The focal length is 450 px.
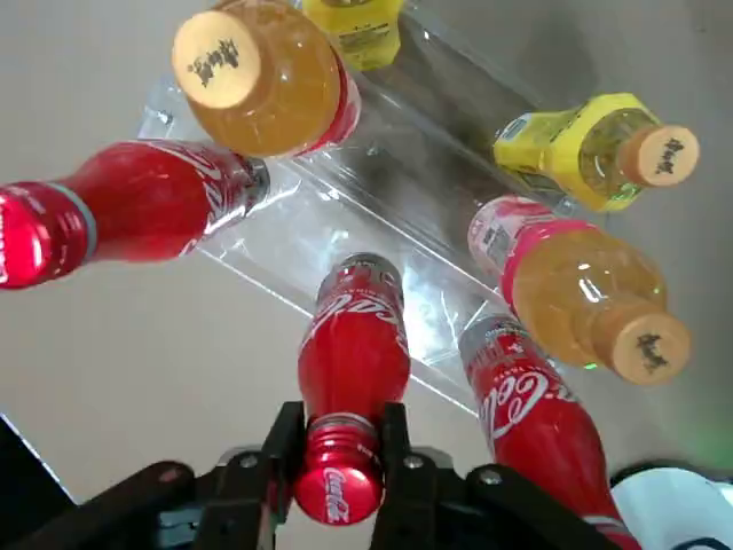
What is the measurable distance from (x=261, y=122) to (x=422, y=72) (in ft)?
0.919

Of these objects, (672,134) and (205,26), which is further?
(672,134)

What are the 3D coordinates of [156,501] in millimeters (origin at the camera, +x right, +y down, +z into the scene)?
(-46, 47, 95)

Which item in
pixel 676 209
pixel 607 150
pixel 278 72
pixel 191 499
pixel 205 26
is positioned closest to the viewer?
pixel 191 499

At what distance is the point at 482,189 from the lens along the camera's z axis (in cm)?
43.4

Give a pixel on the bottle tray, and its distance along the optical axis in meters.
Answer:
(396, 201), 0.441 meters

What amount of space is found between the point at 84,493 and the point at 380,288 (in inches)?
22.47

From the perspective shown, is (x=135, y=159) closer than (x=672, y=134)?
Yes

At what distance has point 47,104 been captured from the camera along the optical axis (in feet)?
1.401

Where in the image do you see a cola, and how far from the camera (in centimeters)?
(352,355), 17.8 centimeters

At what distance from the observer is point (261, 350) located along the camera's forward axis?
1.630 feet

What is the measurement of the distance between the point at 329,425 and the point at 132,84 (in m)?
0.419

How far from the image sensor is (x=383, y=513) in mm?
82

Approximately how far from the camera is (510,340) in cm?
27.5

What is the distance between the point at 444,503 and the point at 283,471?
4.3 centimetres

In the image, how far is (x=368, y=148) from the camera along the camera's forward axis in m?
0.427

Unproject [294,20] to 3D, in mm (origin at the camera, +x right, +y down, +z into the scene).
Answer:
(-31, -109, 184)

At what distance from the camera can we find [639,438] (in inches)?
20.17

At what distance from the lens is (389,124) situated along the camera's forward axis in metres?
0.420
